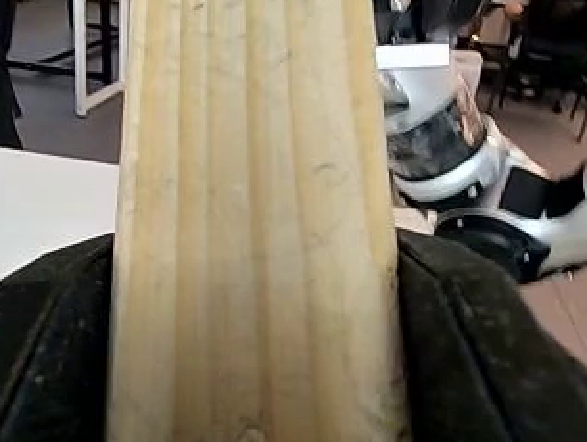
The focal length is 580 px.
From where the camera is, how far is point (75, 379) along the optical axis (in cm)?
6.7

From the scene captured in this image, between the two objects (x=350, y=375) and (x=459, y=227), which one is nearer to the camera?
(x=350, y=375)

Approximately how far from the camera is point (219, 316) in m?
0.08

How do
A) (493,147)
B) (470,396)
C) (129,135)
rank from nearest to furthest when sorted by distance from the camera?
1. (470,396)
2. (129,135)
3. (493,147)

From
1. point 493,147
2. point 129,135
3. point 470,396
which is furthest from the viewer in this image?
point 493,147

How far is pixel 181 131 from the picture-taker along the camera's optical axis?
3.36 inches

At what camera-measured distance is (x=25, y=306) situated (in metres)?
0.07

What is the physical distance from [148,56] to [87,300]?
1.55 inches

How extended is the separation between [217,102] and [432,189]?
31.3 centimetres

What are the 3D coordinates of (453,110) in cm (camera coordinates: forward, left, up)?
(35.5, -9.4, 6.6)

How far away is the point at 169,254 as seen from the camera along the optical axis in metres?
0.08

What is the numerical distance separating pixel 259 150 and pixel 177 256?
20 mm

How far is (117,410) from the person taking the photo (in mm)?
73

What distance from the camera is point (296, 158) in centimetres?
8.5

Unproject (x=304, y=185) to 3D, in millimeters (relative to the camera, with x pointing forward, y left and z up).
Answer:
(83, -1, 5)

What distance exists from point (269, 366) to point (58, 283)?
0.095 feet

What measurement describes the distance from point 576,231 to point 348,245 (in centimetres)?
34.3

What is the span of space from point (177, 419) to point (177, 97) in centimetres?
4.6

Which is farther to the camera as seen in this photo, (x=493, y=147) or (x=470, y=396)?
(x=493, y=147)

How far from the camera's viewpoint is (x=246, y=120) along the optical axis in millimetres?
86

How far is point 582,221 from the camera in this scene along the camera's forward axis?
37.9cm

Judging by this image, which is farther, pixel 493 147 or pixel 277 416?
pixel 493 147

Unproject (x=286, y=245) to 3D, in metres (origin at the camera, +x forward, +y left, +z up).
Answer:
(0.080, 0.001, -0.003)
